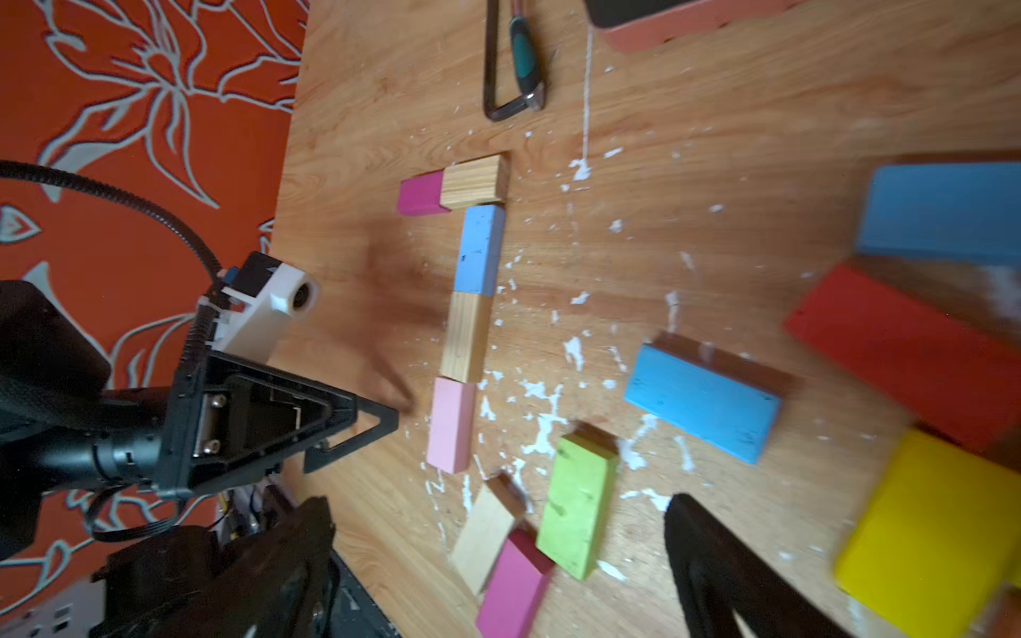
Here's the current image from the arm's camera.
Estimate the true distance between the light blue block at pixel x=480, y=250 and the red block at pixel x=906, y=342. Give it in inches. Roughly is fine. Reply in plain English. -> approx 8 inches
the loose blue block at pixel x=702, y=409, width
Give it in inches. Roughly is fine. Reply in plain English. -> It's about 1 inch across.
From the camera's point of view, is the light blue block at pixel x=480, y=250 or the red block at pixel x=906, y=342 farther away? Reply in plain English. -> The farther one is the light blue block.
